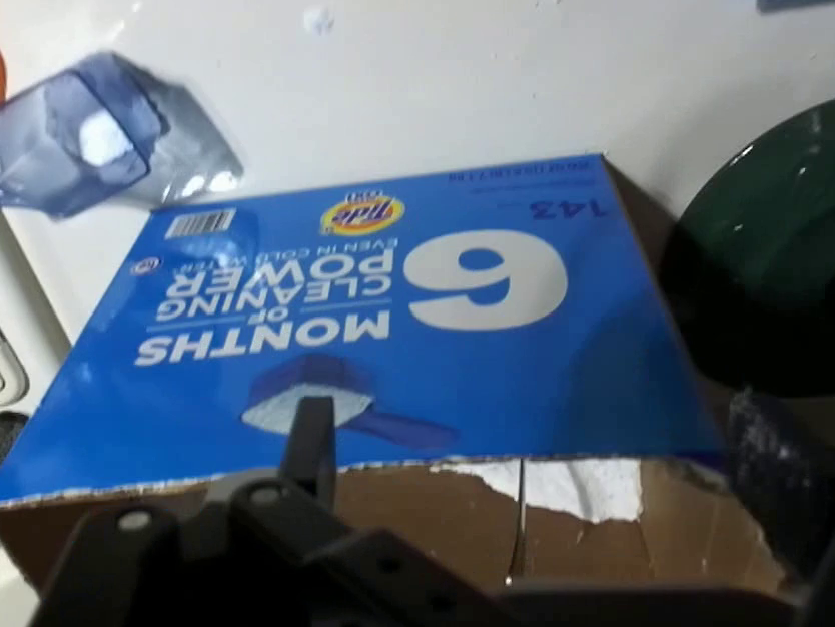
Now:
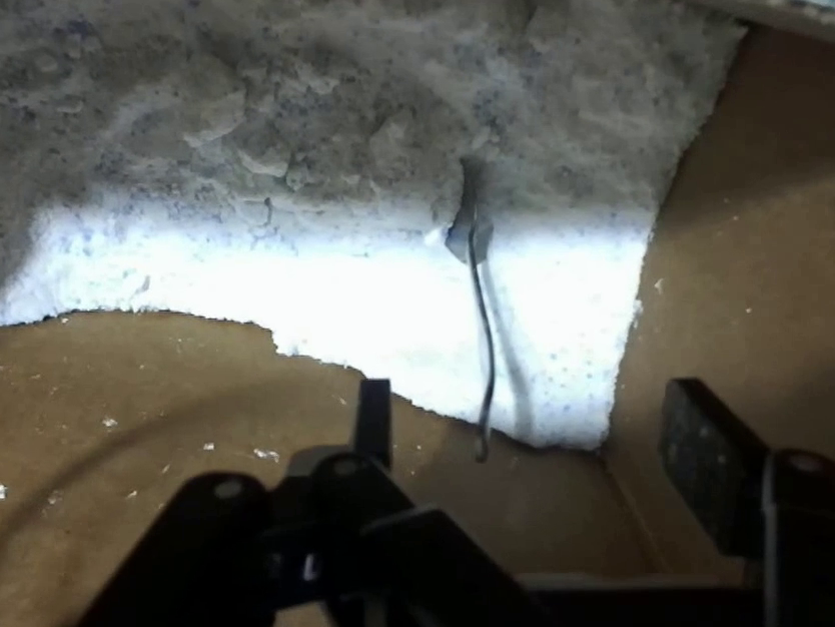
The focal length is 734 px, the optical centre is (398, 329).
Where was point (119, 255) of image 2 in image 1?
hidden
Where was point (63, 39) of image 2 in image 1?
hidden
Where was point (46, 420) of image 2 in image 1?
hidden
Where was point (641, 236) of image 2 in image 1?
hidden
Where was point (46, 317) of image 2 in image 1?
hidden
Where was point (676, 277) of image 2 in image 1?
hidden
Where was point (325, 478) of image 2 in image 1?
on the gripper
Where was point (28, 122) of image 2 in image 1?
hidden
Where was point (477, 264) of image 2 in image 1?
hidden
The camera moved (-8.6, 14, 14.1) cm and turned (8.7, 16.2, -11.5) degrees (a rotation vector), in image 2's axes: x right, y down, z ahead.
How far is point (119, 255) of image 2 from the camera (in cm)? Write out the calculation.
Same point in image 1: hidden, so can't triangulate
Depth ~ 29.1 cm
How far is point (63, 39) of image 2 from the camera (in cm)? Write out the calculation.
Same point in image 1: hidden, so can't triangulate
Depth ~ 24.9 cm
